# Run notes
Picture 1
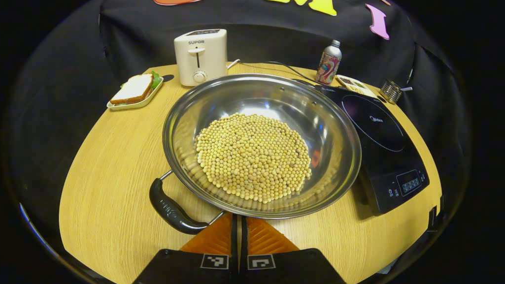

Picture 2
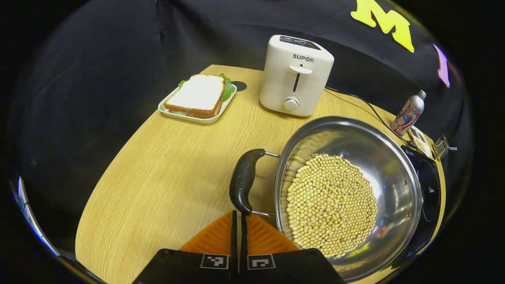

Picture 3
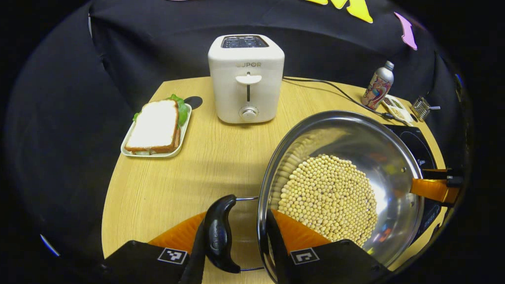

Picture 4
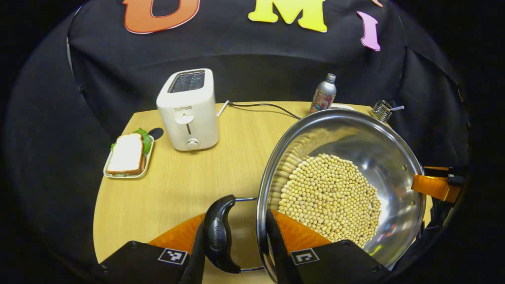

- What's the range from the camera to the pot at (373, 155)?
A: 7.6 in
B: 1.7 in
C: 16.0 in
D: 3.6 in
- A
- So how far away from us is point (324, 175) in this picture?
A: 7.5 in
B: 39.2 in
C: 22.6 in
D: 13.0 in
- A
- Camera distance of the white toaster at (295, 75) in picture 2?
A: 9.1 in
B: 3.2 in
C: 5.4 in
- A
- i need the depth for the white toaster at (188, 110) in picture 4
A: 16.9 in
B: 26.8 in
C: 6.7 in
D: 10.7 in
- D
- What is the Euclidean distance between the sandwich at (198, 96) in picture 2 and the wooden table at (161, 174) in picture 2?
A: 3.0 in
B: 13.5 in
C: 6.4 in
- C
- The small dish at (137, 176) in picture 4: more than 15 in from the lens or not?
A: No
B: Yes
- A
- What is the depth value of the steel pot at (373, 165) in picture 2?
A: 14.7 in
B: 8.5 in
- B
